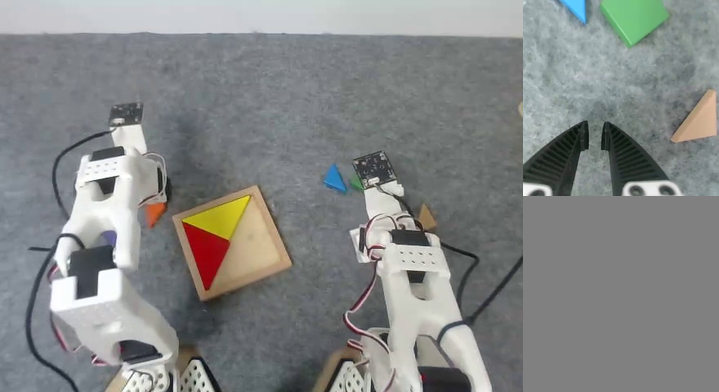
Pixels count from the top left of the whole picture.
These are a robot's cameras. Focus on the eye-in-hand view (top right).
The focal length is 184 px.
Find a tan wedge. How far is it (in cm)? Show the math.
Location: (698, 118)
Opposite edges: (690, 113), (716, 134)
Apparent size = √((716 − 690)² + (134 − 113)²) = 33 px
Actual size ≈ 2.5 cm
Depth = focal length × actual size / apparent size = 184 × 2.5 / 33 = 13.9 cm
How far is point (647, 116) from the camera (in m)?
0.140
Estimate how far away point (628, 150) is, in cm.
10.0
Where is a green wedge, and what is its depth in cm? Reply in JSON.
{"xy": [635, 17], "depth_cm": 12.4}
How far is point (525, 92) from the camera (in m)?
0.129
